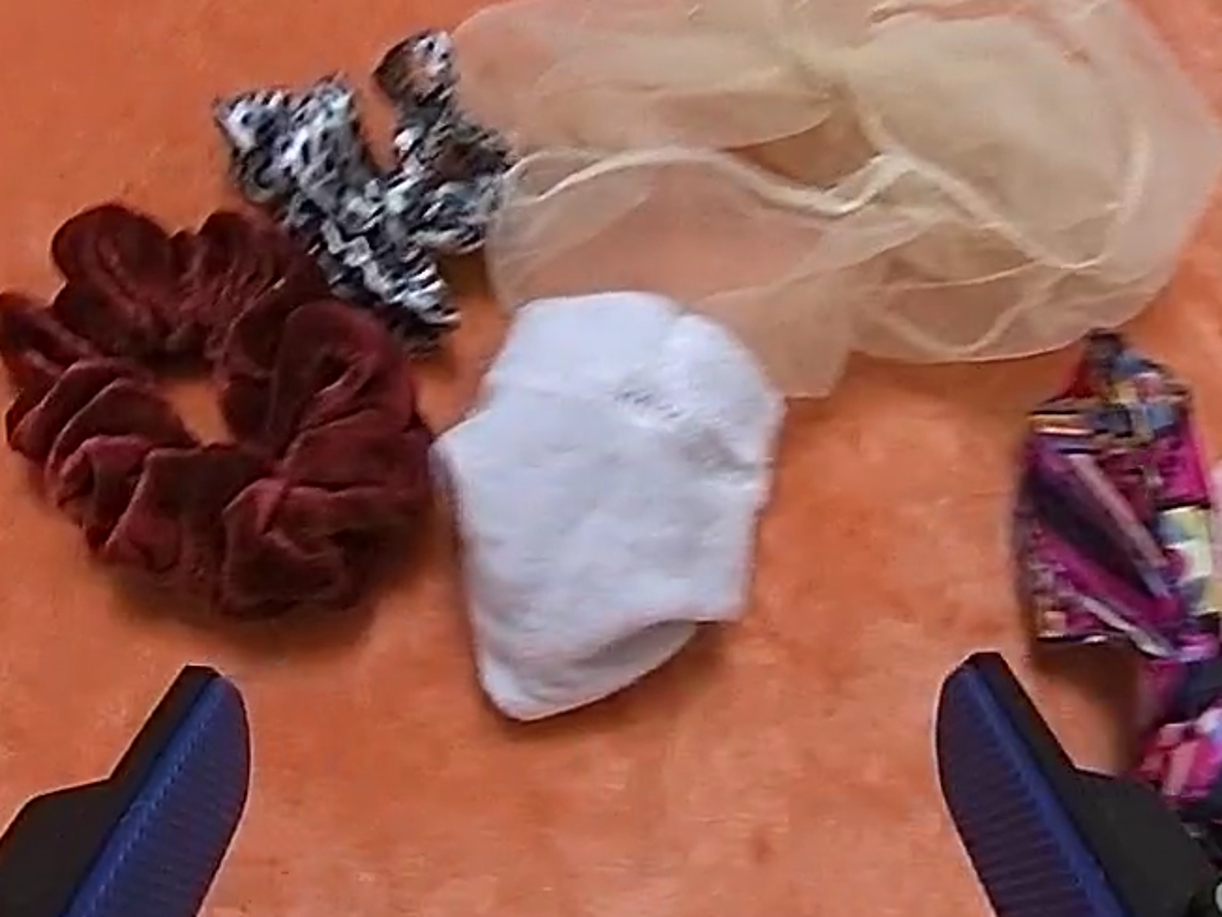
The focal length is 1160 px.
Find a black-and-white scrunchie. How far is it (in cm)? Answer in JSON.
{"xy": [358, 179], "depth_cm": 22.8}
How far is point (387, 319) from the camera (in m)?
0.219
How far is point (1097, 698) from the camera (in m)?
0.227
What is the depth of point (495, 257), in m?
0.225
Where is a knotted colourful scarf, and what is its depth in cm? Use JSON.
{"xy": [1127, 535], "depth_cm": 21.4}
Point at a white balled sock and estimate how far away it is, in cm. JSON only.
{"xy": [611, 497], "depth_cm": 18.3}
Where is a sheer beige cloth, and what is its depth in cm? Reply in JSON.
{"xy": [864, 160], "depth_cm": 23.5}
